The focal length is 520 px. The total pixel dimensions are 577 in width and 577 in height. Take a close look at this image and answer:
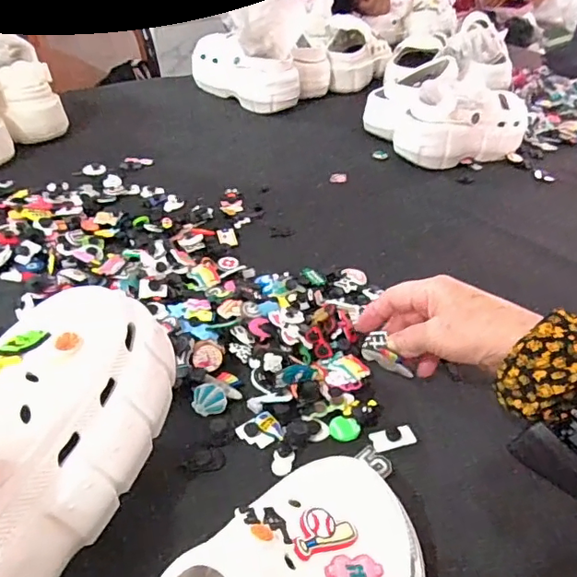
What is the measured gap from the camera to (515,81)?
1.10 metres

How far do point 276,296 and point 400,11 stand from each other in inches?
48.21

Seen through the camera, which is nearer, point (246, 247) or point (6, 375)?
point (6, 375)

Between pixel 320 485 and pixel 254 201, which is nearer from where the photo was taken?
pixel 320 485

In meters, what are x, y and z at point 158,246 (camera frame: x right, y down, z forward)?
(-0.143, -0.046, 0.566)

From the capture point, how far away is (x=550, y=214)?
71.8 cm

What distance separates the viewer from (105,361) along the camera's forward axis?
290mm

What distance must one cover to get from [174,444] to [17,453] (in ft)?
0.46

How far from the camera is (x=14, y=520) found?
9.45 inches

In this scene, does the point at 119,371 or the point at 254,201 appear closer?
the point at 119,371

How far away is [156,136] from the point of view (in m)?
0.81

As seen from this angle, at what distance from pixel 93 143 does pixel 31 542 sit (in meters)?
0.64

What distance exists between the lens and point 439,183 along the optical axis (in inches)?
30.30

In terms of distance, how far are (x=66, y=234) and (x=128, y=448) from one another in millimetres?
342

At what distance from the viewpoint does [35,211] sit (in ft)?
1.91

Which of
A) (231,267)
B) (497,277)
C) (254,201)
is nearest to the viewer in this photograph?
(231,267)

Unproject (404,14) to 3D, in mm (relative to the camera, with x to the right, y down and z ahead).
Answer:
(313, -742, 1401)

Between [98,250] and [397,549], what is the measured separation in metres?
0.42

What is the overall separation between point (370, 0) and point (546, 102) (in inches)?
22.02

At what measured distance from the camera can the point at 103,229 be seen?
58.3 cm

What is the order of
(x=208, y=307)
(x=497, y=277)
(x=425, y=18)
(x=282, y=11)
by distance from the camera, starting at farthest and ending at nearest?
(x=425, y=18)
(x=282, y=11)
(x=497, y=277)
(x=208, y=307)

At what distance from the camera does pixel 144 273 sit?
52.2 centimetres

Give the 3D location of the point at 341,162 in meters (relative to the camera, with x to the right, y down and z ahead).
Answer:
(0.081, -0.192, 0.791)
